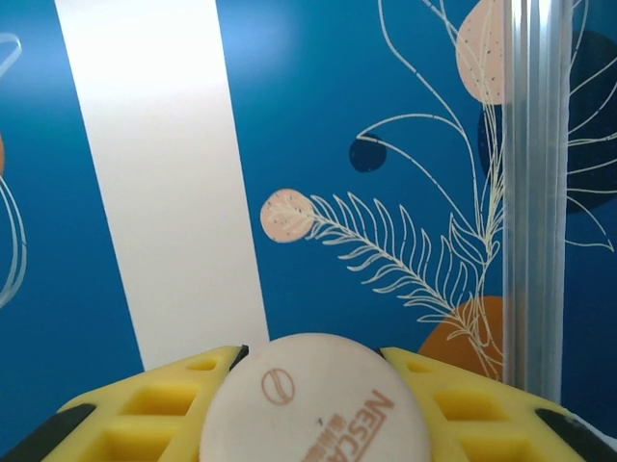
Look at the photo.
**Question:** How far away from the viewer does the point at (x=297, y=93) sit? Don't use digits.
**Answer:** Three hundred thirty-one millimetres.

**Question:** Check: the pale-based bottle @ (x=313, y=404) nearer than 100 millimetres to camera? True or false?
**Answer:** True.

**Question:** Camera-to-point at (x=314, y=43) range? Don't use digits.
**Answer:** Three hundred twenty-five millimetres.

